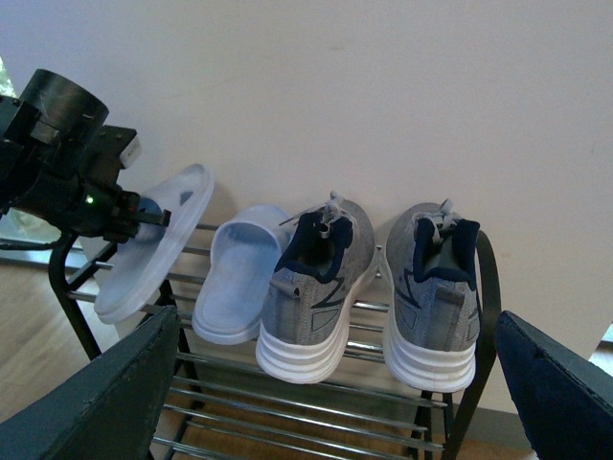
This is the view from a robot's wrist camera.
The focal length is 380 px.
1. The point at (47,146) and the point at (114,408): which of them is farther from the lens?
the point at (47,146)
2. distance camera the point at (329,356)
0.360 m
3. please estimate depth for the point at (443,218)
0.399 m
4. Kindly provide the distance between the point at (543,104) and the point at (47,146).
0.506 m
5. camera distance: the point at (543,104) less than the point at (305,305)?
no
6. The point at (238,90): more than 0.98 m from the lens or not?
no
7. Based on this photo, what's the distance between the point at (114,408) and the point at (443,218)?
0.377 m
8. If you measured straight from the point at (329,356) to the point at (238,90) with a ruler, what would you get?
0.357 m
